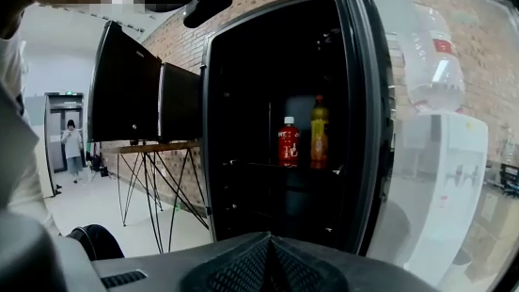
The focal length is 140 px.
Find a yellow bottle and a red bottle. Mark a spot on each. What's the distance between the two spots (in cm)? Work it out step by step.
Yellow bottle: pixel (319, 133), depth: about 40.3 cm
Red bottle: pixel (289, 141), depth: about 41.0 cm
Gap in the image plane: about 9.3 cm
Depth gap = 41.0 - 40.3 = 0.7 cm
Straight-line distance = sqrt(gap in the image plane^2 + depth gap^2) = sqrt(9.3^2 + 0.7^2) = 9.3 cm
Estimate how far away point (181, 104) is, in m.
0.793
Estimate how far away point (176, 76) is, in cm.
71.7
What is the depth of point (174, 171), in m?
1.370
